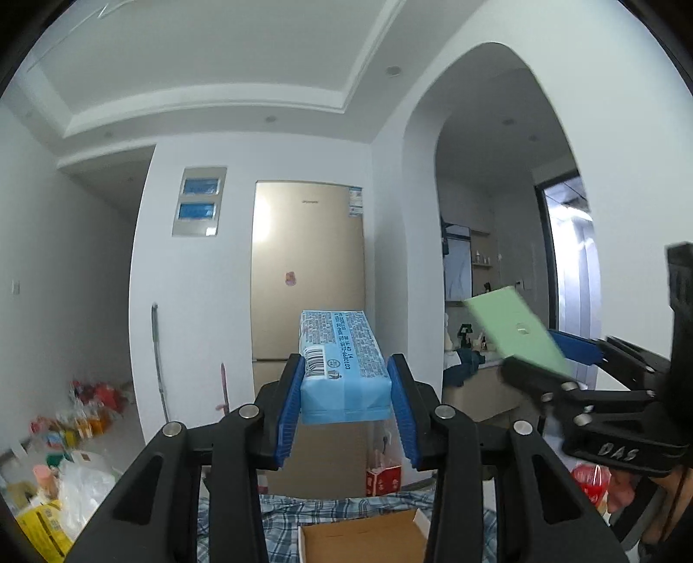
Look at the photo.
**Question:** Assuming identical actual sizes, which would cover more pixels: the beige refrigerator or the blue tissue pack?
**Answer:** The blue tissue pack

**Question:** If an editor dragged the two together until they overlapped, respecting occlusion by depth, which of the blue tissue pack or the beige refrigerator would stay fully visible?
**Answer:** The blue tissue pack

